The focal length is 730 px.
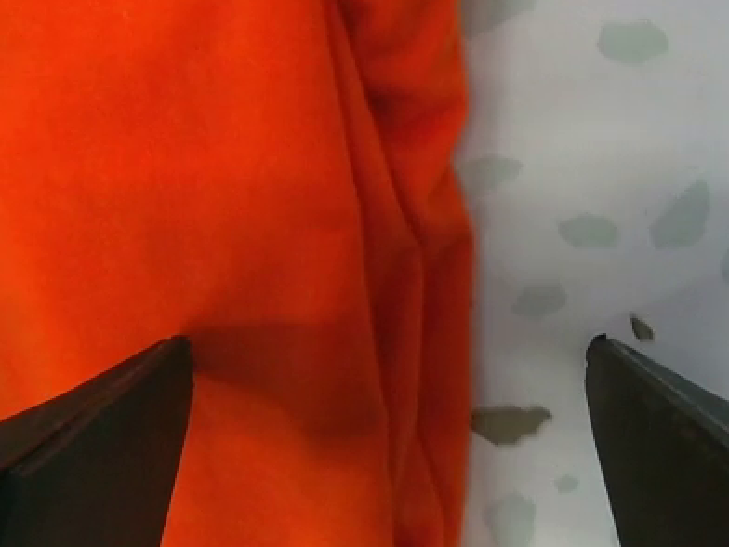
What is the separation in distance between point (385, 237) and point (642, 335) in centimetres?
5.6

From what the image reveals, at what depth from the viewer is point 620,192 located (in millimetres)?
136

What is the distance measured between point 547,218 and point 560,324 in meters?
0.023

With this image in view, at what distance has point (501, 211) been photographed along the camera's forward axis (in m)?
0.146

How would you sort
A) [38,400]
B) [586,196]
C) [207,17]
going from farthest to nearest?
1. [38,400]
2. [586,196]
3. [207,17]

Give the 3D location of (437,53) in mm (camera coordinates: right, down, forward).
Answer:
(13, -37, 124)

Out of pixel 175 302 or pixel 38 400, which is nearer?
pixel 175 302

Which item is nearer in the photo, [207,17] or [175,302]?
[207,17]

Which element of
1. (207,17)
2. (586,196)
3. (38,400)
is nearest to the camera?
(207,17)

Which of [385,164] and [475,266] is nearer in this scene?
[385,164]

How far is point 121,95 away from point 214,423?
69mm

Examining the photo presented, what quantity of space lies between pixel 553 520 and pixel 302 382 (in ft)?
0.238

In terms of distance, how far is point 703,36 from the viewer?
121 mm

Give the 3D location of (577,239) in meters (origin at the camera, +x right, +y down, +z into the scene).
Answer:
(0.042, -0.007, 0.142)

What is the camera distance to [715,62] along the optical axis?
122 millimetres

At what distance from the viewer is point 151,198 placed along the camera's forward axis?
135mm

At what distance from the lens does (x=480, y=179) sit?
0.145 meters

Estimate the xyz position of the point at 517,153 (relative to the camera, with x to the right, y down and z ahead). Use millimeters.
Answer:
(30, -23, 140)

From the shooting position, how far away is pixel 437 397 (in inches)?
6.10

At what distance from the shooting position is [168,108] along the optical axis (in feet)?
0.411

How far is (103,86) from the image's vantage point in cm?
12.6

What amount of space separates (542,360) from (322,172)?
0.215 ft

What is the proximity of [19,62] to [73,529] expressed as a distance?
8.0 cm
